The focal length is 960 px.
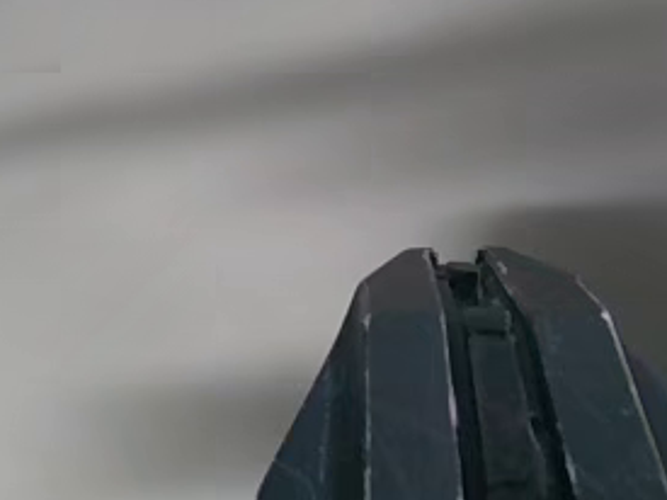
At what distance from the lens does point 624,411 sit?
66mm

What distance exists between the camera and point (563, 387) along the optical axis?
0.220ft

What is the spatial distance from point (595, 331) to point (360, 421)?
0.065ft

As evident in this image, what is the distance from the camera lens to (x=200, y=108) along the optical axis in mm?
122

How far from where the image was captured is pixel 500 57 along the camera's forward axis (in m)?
0.123

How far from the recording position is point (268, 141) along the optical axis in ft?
0.401

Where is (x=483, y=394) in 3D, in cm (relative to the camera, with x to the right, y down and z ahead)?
(1.1, 1.0, 6.9)

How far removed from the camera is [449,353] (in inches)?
2.80

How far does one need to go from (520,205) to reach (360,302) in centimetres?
4.9

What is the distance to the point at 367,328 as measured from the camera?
0.075m

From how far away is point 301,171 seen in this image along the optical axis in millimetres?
122

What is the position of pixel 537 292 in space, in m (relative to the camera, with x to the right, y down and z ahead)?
(0.017, 0.003, 0.078)

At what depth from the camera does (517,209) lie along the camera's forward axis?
0.123 m

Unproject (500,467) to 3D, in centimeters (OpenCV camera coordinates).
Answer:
(1.1, 1.4, 6.4)

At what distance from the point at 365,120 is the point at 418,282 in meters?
0.045
